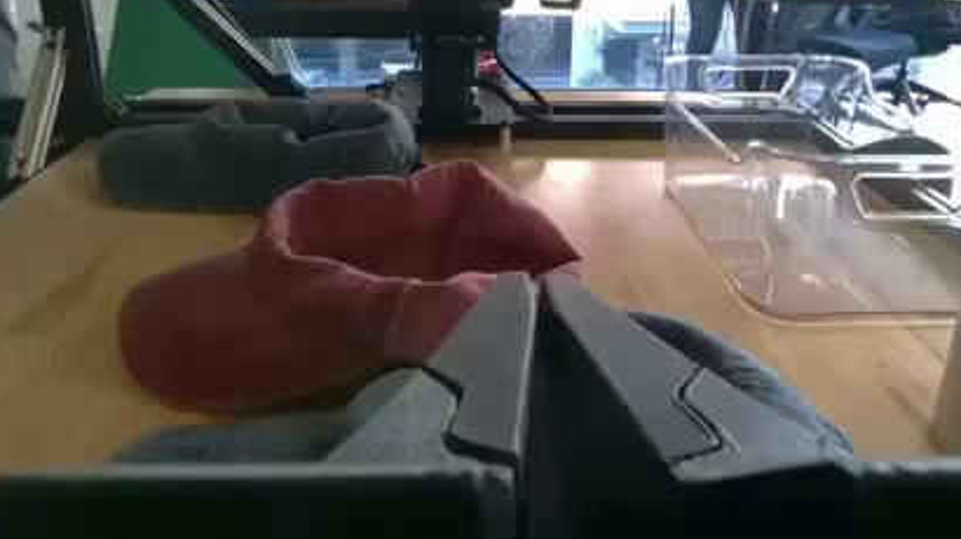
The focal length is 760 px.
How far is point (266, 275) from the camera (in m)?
0.376
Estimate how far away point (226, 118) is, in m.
0.624
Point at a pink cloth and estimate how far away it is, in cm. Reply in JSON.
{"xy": [284, 319], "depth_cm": 36.8}
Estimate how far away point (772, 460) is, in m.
0.056
